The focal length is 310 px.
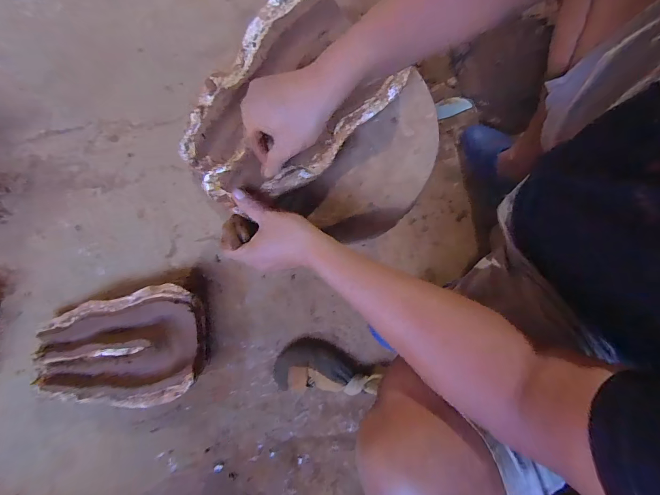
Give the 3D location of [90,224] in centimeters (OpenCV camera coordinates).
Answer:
(-58.4, -5.6, 75.9)

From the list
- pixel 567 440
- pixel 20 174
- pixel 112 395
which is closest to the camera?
pixel 567 440

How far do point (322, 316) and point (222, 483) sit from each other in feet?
1.236

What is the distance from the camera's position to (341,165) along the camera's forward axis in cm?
47.8

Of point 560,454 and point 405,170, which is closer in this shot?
point 560,454

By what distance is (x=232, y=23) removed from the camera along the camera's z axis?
917 mm

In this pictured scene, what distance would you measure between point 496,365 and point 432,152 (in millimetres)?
332

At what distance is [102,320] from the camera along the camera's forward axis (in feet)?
2.128

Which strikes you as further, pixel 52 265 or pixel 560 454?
pixel 52 265

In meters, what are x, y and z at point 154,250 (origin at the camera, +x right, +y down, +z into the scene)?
(-0.414, 0.008, 0.737)

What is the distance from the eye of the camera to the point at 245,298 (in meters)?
0.695

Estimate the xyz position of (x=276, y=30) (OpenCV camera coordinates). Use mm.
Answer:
(-80, -323, 463)

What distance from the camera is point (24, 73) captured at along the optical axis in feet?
2.824

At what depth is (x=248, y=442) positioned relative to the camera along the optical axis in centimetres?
64.2

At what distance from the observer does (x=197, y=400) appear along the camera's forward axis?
656mm

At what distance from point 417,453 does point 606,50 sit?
0.523 metres

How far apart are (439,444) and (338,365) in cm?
41.1

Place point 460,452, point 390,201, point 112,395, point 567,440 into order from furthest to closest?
point 112,395 > point 390,201 > point 460,452 > point 567,440

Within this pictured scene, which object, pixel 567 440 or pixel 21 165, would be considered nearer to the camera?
pixel 567 440

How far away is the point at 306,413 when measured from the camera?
2.151 ft

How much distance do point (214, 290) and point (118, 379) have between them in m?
0.246

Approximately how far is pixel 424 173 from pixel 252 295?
448 millimetres

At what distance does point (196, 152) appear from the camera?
0.434 m
